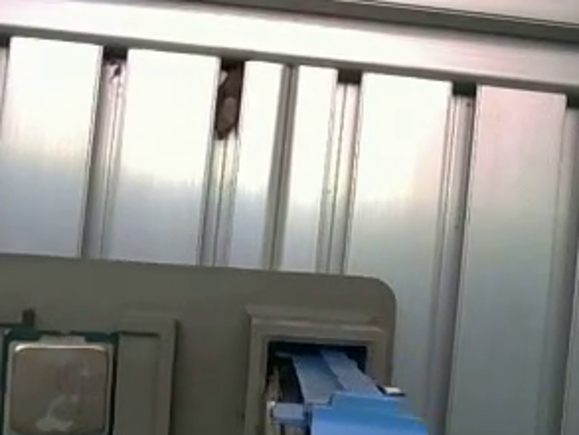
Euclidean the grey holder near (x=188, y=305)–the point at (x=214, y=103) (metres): 0.069
